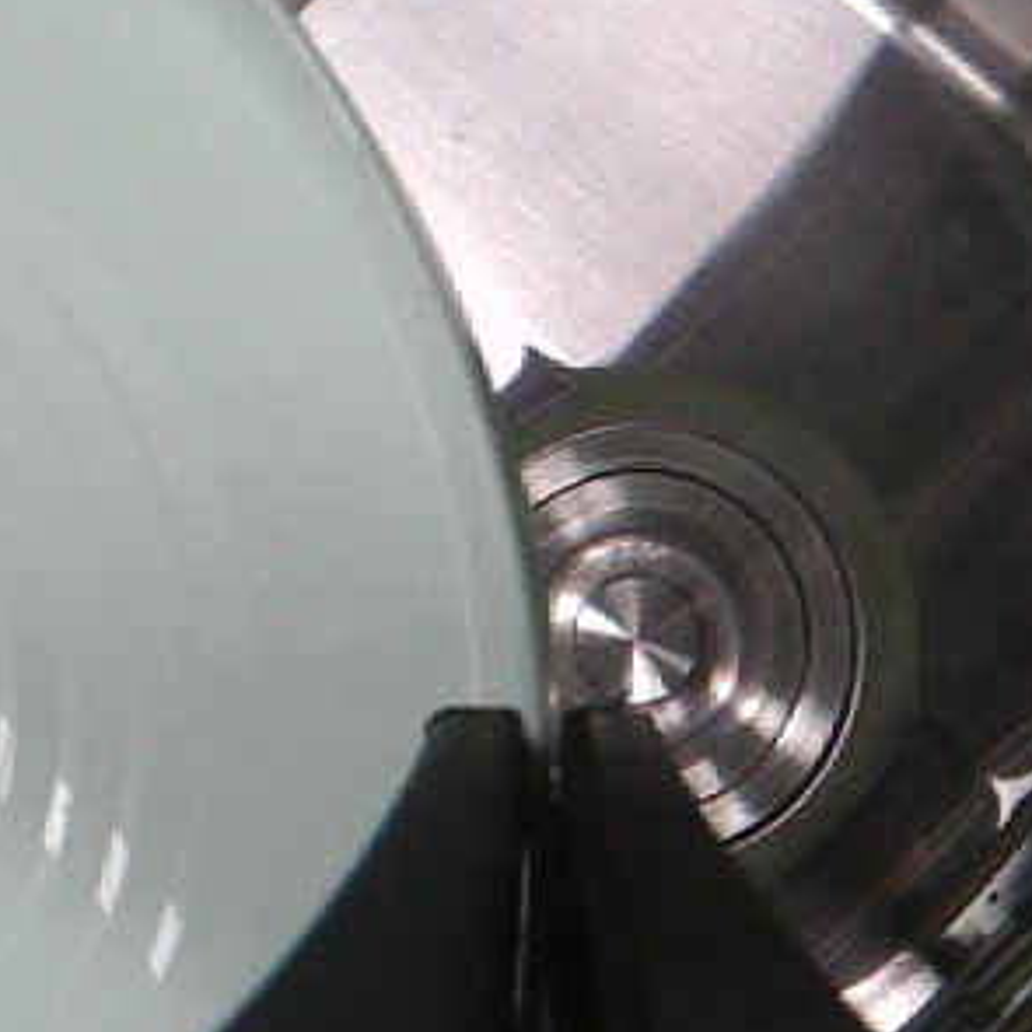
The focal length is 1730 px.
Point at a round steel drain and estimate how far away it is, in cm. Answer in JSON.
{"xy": [725, 589], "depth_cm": 44.4}
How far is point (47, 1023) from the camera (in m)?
0.150
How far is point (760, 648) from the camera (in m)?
0.440
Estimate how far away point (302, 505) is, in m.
0.139
